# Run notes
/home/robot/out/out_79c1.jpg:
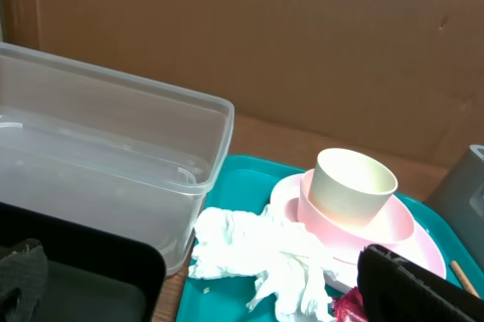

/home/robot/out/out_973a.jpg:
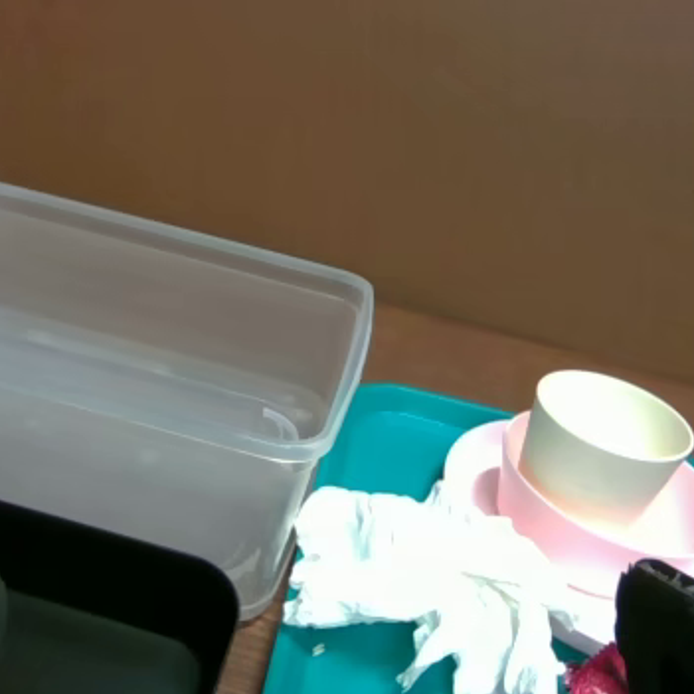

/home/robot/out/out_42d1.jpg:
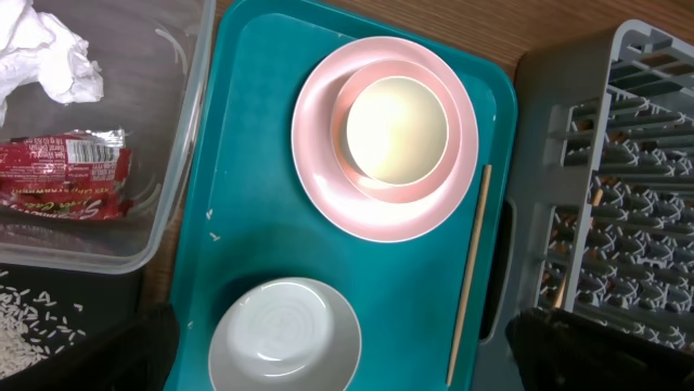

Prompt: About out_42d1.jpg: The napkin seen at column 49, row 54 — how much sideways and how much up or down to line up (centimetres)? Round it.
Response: left 20 cm, up 5 cm

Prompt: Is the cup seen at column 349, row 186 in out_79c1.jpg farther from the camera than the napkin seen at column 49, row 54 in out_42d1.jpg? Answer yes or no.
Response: yes

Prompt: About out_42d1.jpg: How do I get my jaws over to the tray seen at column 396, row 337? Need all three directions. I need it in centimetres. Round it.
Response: right 5 cm, down 21 cm, forward 19 cm

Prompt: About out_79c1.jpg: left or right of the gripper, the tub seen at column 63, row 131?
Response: left

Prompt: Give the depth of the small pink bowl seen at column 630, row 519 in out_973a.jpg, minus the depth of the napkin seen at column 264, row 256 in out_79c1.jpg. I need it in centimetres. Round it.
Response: 4 cm

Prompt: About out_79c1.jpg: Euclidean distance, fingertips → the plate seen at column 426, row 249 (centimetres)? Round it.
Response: 37 cm

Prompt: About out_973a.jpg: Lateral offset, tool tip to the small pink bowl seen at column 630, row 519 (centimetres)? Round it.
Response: right 15 cm

